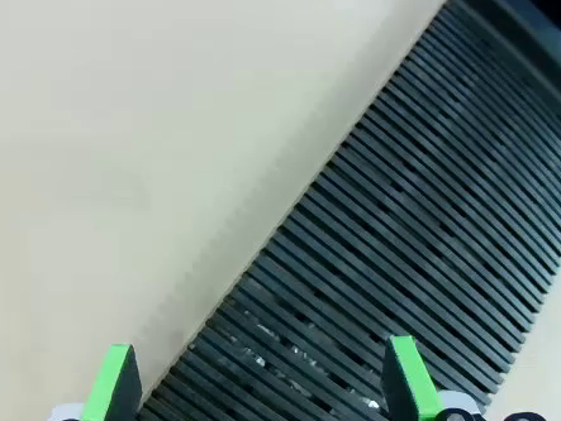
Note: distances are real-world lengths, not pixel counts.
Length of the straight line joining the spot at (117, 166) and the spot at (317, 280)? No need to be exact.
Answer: The distance from the spot at (117, 166) to the spot at (317, 280) is 13 cm.
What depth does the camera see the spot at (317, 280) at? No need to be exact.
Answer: The spot at (317, 280) lies at roughly 24 cm from the camera.
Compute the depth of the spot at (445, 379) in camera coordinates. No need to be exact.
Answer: From the lens, the spot at (445, 379) is about 25 cm away.
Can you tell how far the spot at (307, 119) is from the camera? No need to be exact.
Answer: The depth of the spot at (307, 119) is 28 cm.
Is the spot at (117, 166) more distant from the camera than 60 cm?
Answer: no
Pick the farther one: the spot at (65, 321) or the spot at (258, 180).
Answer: Between the spot at (65, 321) and the spot at (258, 180), the more distant from the lens is the spot at (258, 180).
